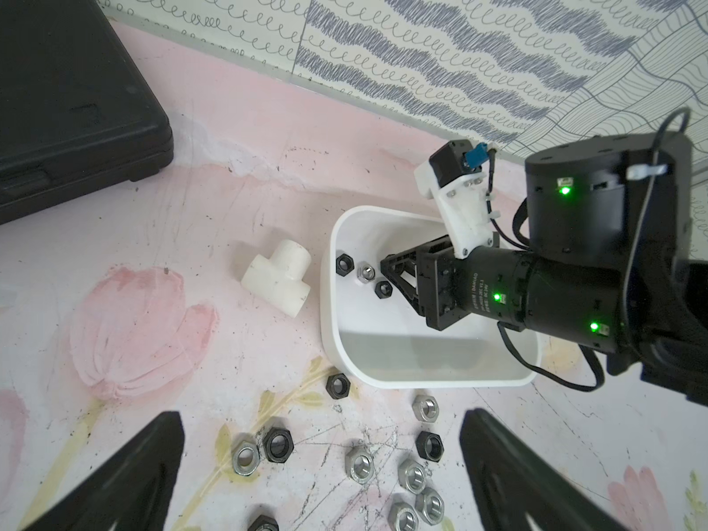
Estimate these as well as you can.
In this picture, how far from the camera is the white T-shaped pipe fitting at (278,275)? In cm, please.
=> 28.0
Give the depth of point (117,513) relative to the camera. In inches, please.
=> 2.5
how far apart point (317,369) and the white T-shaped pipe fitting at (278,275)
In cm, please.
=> 9.5
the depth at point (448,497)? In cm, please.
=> 31.5
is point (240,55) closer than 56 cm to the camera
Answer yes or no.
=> yes
